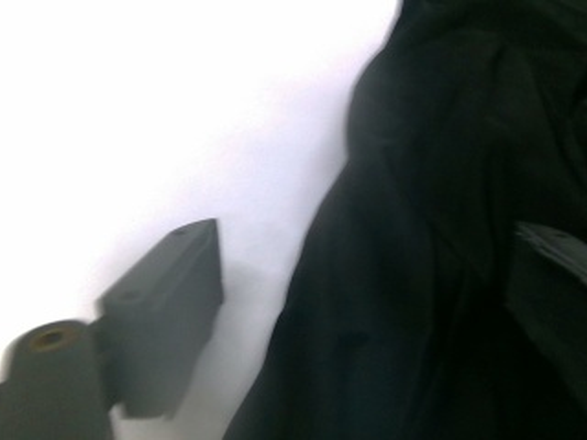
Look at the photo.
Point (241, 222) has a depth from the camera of 12.1cm.
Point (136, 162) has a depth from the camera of 13.3cm.
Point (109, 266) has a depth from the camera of 11.5cm.
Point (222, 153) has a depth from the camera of 13.3cm.
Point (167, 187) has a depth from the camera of 12.7cm.
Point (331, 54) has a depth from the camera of 15.4cm.
